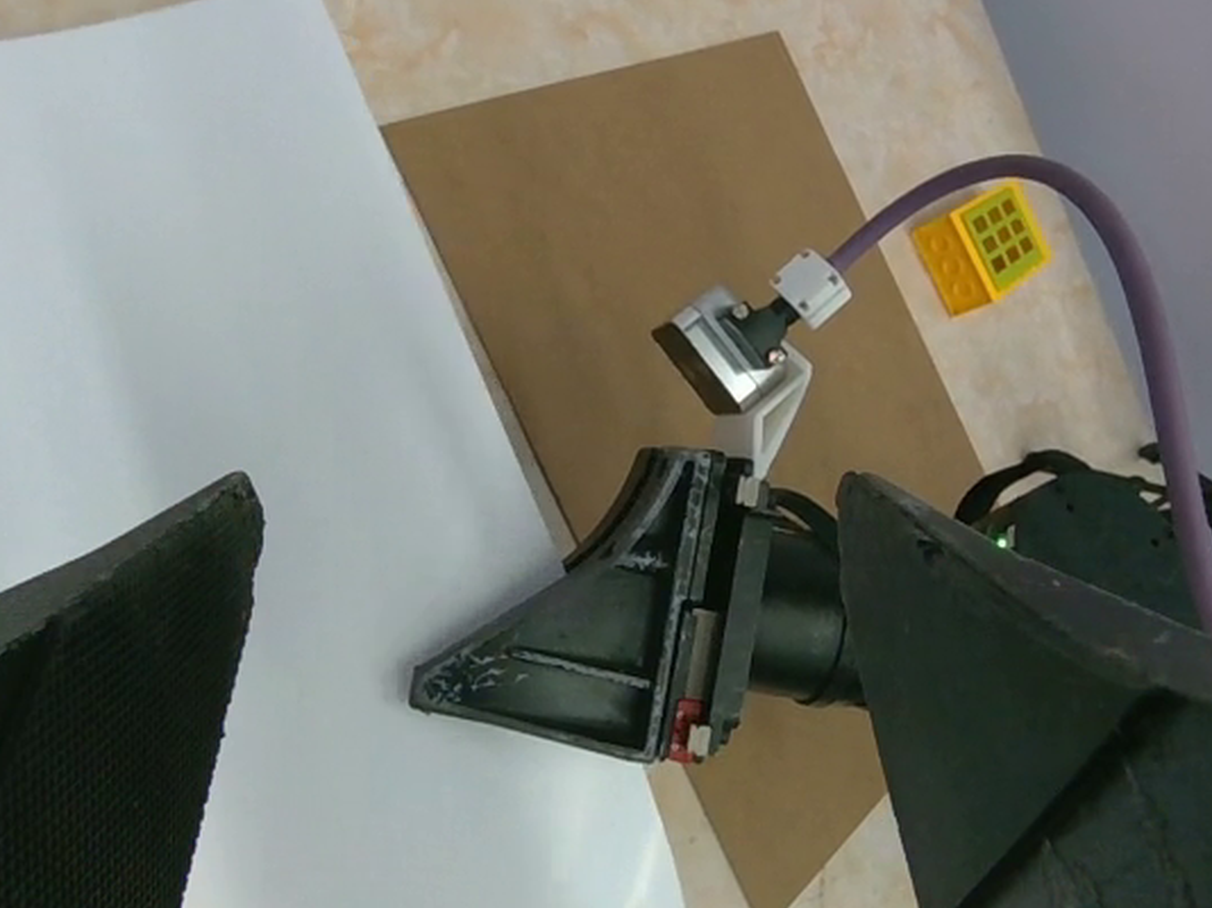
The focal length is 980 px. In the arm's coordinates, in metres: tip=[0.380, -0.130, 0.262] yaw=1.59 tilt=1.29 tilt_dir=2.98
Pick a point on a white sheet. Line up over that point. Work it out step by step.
White sheet: pixel (1, 282)
Where the gripper would land: (187, 640)
Offset right in the picture ≈ -0.080 m
Offset up in the picture ≈ 0.116 m
Picture right, in the arm's axes = (cos(yaw), sin(yaw)) = (cos(1.59), sin(1.59)) = (-0.019, 1.000)
Picture up, in the arm's axes = (-sin(yaw), cos(yaw)) = (-1.000, -0.019)
Move = offset right · picture right + offset up · picture up = -0.080 · (-0.019, 1.000) + 0.116 · (-1.000, -0.019) = (-0.114, -0.082) m
New position = tip + move = (0.380, -0.130) + (-0.114, -0.082) = (0.266, -0.212) m
Distance to move = √((-0.114)² + (-0.082)²) = 0.140 m
Lined up to begin with (within 0.02 m)? 0.140 ≥ 0.02, so no
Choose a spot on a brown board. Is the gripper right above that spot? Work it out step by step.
Brown board: pixel (623, 189)
Where the gripper would land: (187, 640)
Offset right in the picture ≈ 0.189 m
Offset up in the picture ≈ 0.237 m
Picture right, in the arm's axes = (cos(yaw), sin(yaw)) = (cos(1.59), sin(1.59)) = (-0.019, 1.000)
Picture up, in the arm's axes = (-sin(yaw), cos(yaw)) = (-1.000, -0.019)
Move = offset right · picture right + offset up · picture up = 0.189 · (-0.019, 1.000) + 0.237 · (-1.000, -0.019) = (-0.241, 0.184) m
New position = tip + move = (0.380, -0.130) + (-0.241, 0.184) = (0.139, 0.054) m
Distance to move = √((-0.241)² + 0.184²) = 0.303 m
Lined up (within 0.02 m)? 0.303 ≥ 0.02, so no
